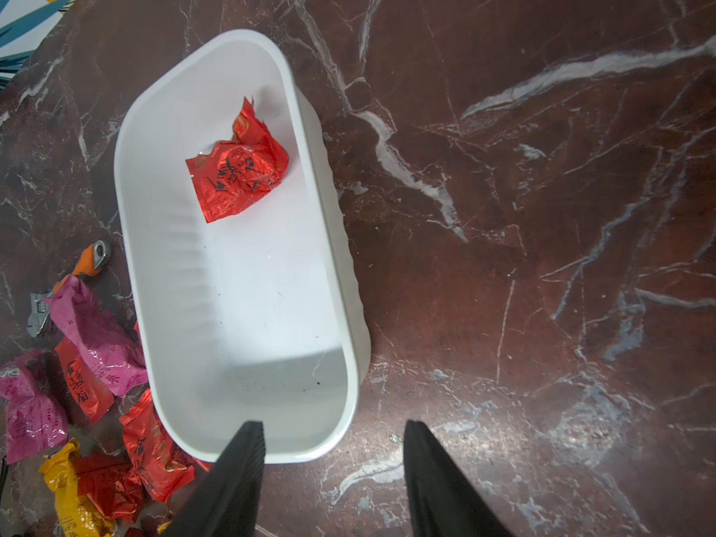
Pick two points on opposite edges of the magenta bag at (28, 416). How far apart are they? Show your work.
Real size ~ 10.8 cm
Edge pixels: (8, 363), (41, 451)
Size in pixels = sqrt((41 - 8)**2 + (451 - 363)**2) = 94 px
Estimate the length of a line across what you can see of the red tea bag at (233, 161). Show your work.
Real size ~ 7.0 cm
Edge pixels: (195, 189), (270, 135)
Size in pixels = sqrt((270 - 195)**2 + (189 - 135)**2) = 92 px
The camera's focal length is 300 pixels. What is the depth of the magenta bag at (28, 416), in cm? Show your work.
Distance = focal length * real size / size in pixels = 300 * 10.8 / 94 = 34.5 cm
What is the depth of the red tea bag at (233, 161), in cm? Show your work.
Distance = focal length * real size / size in pixels = 300 * 7.0 / 92 = 22.8 cm
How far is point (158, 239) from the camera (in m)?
0.243
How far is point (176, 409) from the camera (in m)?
0.213
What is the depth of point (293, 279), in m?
0.243
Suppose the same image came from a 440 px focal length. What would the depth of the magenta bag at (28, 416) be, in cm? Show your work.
Distance = focal length * real size / size in pixels = 440 * 10.8 / 94 = 50.6 cm
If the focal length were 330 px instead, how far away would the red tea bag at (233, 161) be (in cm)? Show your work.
Distance = focal length * real size / size in pixels = 330 * 7.0 / 92 = 25.1 cm
